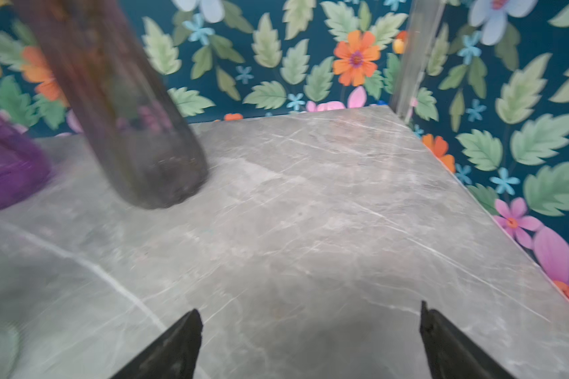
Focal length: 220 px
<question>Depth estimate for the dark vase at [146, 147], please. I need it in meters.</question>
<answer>0.220 meters</answer>
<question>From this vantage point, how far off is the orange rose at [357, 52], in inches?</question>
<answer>16.2 inches</answer>
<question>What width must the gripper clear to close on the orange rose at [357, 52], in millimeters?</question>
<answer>77 millimeters</answer>
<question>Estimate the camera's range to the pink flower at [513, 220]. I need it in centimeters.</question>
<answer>29.3 centimeters</answer>
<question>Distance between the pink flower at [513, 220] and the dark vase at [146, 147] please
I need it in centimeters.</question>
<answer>43.7 centimeters</answer>
